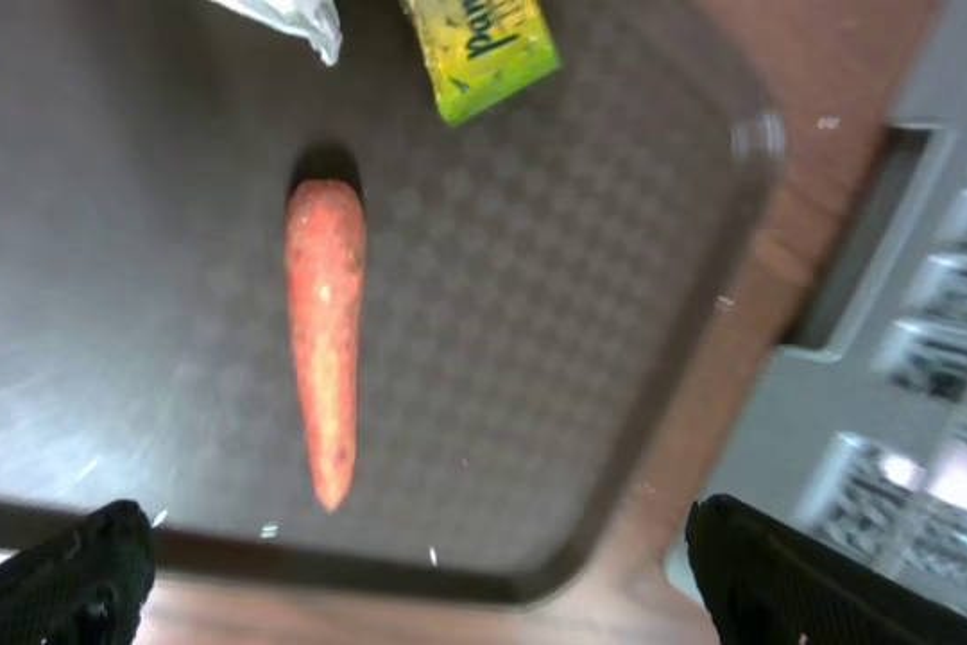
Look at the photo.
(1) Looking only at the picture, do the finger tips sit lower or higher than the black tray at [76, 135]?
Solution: lower
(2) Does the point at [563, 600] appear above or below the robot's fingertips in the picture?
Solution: below
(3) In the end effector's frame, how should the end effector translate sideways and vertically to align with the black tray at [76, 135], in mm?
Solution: left: 106 mm, then up: 46 mm
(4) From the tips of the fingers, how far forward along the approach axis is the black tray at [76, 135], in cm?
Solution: about 11.7 cm
